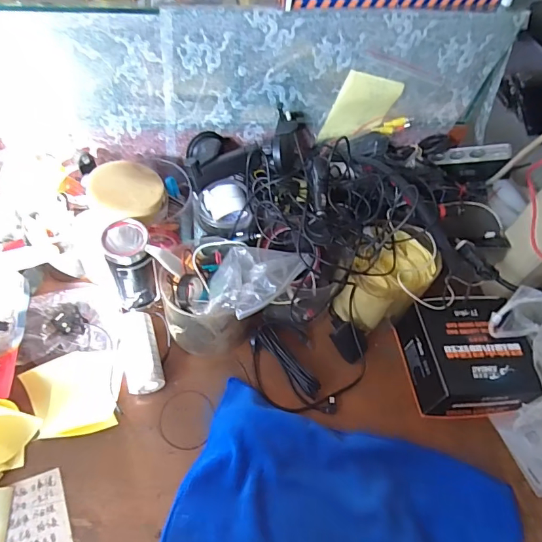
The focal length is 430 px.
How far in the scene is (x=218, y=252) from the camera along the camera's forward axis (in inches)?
23.59

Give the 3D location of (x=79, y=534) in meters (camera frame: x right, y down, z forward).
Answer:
(-0.214, 0.293, 0.474)

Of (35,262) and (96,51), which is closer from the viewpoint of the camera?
(96,51)

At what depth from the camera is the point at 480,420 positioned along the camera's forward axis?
1.990ft

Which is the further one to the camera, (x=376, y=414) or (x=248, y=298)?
(x=376, y=414)

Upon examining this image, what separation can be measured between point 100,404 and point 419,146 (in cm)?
61.1

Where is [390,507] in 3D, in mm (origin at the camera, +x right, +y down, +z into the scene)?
(135, 271, 518)

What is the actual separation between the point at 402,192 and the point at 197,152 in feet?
0.99

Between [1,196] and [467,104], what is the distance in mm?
700

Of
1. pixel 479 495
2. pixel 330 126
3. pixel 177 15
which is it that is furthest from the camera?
pixel 330 126

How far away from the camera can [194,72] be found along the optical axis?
554 mm

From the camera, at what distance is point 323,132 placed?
66.5 centimetres

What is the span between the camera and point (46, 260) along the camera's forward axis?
22.88 inches

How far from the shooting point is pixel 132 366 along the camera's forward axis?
0.56 m

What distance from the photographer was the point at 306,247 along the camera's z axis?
576mm

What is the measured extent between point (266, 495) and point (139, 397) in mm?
204

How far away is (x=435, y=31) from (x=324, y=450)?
0.55m

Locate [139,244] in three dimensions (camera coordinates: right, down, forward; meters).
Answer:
(-0.168, -0.034, 0.534)

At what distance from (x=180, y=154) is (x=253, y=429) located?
16.16 inches

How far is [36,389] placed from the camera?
21.30 inches

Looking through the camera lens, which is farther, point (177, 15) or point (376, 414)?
point (376, 414)

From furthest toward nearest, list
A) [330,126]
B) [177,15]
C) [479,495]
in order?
[330,126] > [479,495] > [177,15]

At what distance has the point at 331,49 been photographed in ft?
1.86
